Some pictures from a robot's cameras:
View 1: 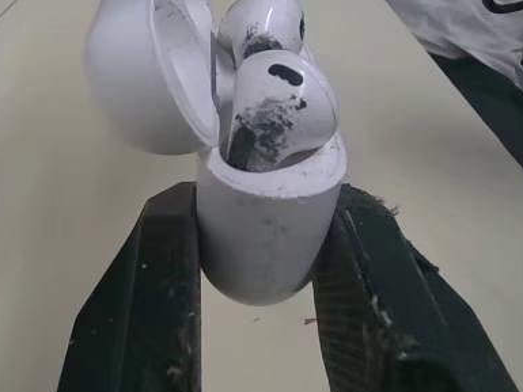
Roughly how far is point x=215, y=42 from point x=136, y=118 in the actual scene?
22 mm.
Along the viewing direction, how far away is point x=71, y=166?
282 mm.
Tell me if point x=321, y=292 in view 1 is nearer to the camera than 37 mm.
No.
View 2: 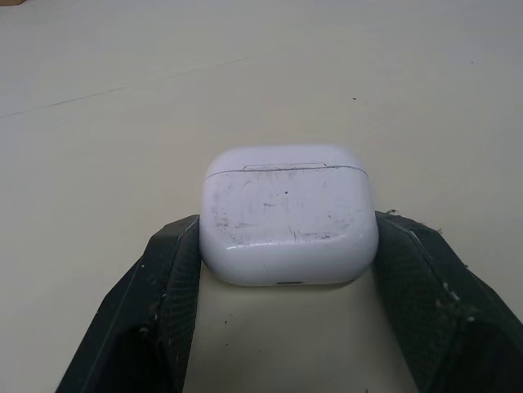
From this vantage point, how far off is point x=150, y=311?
60 mm.
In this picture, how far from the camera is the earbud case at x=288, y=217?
87 mm.
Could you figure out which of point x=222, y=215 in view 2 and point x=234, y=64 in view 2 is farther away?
Point x=234, y=64 in view 2.
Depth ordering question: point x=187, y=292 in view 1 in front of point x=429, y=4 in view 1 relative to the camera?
Yes.
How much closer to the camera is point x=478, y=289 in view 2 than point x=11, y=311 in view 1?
147 mm.
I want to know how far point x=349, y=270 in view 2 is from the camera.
86 mm.
